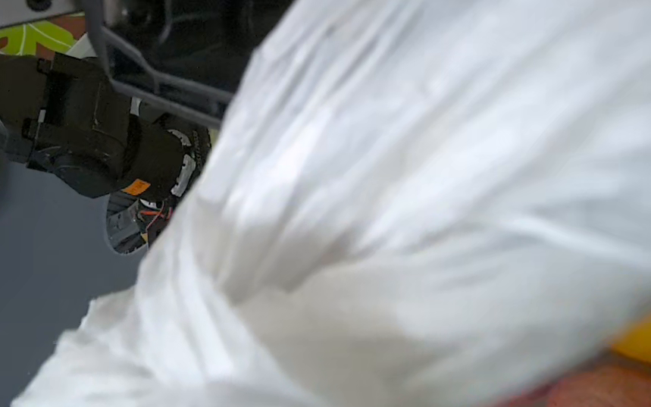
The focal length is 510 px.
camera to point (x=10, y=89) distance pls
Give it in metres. Approximately 0.310m.
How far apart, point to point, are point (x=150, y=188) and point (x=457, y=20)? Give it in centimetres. approx 41.2cm
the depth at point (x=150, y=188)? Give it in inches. 16.7in, roughly.
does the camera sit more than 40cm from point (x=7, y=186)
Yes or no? yes
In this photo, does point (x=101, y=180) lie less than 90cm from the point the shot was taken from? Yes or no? yes
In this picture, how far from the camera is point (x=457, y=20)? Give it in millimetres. That's 47mm.
